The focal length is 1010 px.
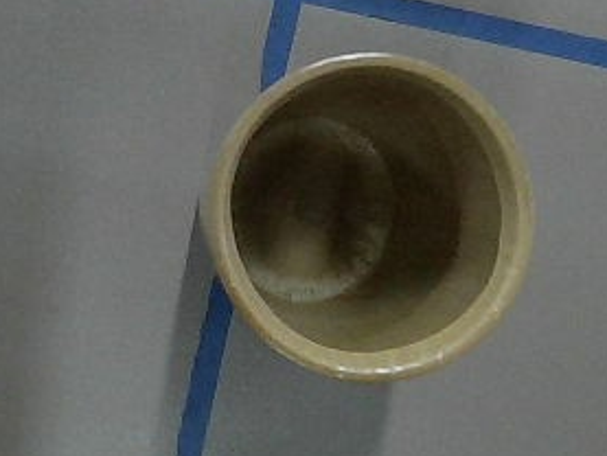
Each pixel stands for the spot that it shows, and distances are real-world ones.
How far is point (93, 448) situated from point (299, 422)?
0.08 m

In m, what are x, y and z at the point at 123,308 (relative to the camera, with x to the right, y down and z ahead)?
(-0.067, 0.030, 0.377)

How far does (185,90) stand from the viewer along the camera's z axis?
376mm

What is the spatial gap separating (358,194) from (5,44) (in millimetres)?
143

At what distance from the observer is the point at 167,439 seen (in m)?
0.38

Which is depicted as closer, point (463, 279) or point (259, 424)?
point (463, 279)

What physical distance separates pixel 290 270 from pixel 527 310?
3.57 inches

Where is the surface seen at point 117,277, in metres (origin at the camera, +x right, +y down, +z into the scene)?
(-0.070, 0.019, 0.376)

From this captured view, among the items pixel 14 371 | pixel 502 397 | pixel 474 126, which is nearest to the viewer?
pixel 474 126

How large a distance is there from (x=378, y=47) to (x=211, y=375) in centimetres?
13.8

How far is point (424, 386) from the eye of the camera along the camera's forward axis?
0.39 m

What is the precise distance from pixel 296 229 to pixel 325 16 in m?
0.08

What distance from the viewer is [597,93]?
39.5 cm

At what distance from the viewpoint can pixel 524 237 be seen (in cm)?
31.2

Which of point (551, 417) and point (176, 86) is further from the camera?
point (551, 417)

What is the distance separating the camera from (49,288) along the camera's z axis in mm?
373

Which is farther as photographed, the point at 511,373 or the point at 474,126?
the point at 511,373

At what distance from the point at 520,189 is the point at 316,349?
7.8 cm

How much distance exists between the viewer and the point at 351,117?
1.198 ft

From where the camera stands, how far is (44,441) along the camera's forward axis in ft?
1.23

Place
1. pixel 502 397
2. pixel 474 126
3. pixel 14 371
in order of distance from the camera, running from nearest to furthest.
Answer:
pixel 474 126
pixel 14 371
pixel 502 397

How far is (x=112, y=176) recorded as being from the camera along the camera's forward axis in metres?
0.37

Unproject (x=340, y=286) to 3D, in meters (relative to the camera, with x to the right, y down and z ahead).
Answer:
(0.013, 0.021, 0.380)
